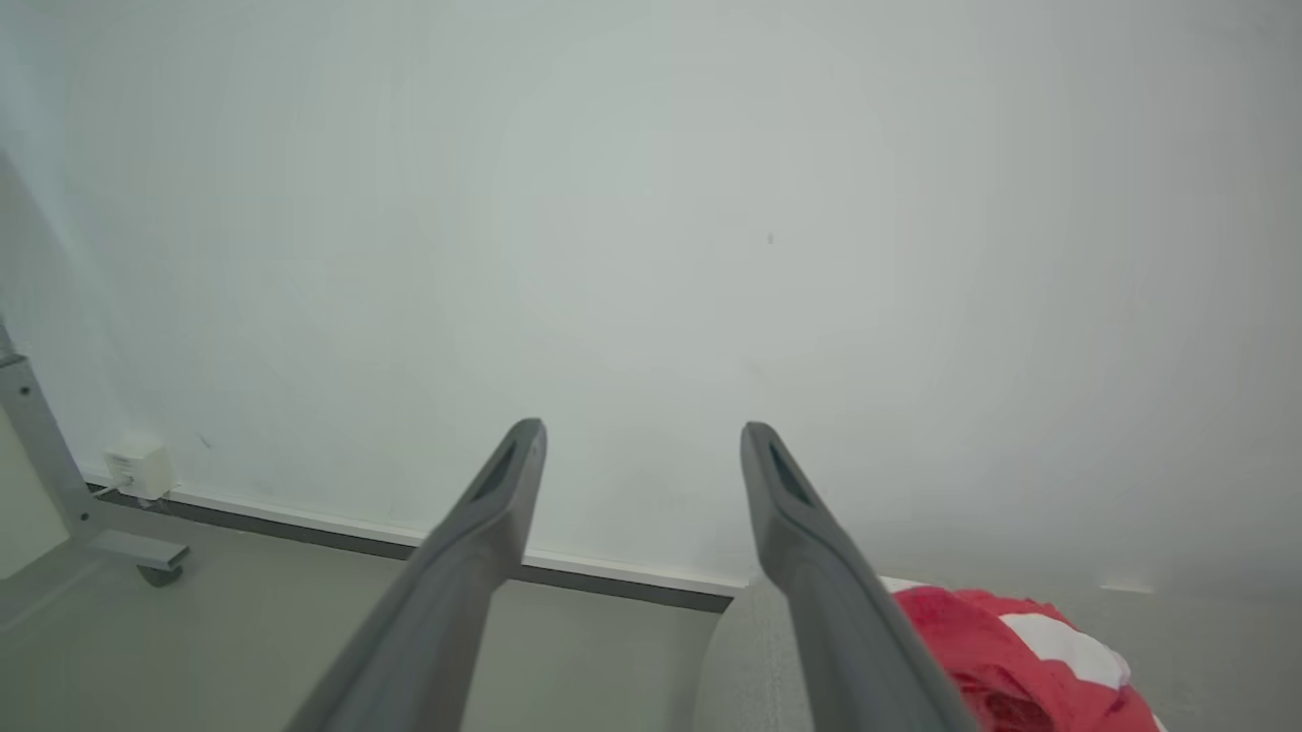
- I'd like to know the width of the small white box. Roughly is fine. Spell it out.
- ten centimetres
